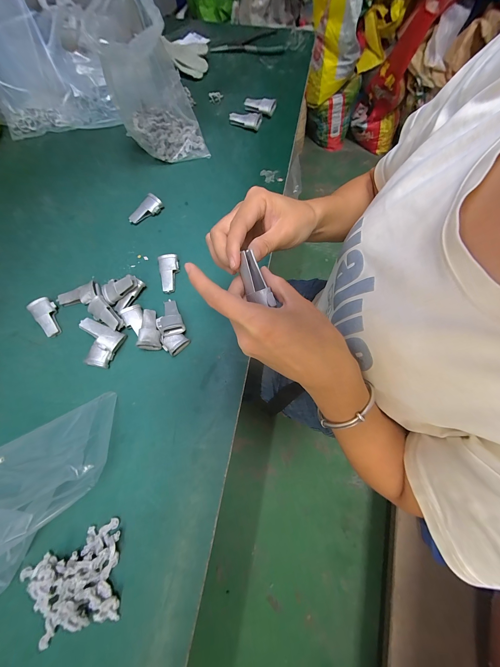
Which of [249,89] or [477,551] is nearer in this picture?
[477,551]

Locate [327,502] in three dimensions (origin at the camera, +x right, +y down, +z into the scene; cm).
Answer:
(31.1, 68.4, 95.5)

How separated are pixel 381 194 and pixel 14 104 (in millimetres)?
749

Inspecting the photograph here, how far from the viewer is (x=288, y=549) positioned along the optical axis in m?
0.889

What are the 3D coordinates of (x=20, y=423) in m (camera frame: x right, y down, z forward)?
(-0.335, 0.132, 0.344)

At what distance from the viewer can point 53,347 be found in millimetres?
379

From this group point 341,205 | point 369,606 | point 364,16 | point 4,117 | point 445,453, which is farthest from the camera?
point 364,16

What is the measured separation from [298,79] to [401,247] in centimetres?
59.7

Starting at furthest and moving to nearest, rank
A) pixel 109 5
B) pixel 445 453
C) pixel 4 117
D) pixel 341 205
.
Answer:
1. pixel 4 117
2. pixel 109 5
3. pixel 341 205
4. pixel 445 453

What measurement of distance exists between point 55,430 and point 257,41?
3.019ft

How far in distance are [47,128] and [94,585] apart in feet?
2.648

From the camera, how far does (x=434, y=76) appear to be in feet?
3.635

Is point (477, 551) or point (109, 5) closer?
point (477, 551)

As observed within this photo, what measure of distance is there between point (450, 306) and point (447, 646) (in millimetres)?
1069

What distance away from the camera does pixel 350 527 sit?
92.1cm

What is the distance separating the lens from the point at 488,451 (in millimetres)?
151

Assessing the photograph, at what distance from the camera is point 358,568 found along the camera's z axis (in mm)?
864

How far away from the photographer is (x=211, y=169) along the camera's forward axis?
1.574ft

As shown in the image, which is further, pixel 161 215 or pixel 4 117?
pixel 4 117

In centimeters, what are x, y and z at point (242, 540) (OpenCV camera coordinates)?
(-2.7, 77.2, 88.3)

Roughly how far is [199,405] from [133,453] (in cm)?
11.0

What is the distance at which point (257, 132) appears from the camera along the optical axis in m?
0.499

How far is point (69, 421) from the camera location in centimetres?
33.7
